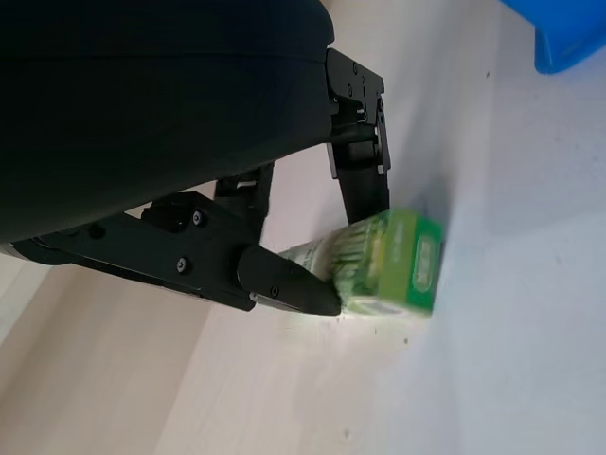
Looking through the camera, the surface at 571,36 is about 13.2 centimeters away.
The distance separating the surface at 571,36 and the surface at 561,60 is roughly 0.8 centimeters.
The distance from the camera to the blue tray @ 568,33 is 13.2 centimeters.
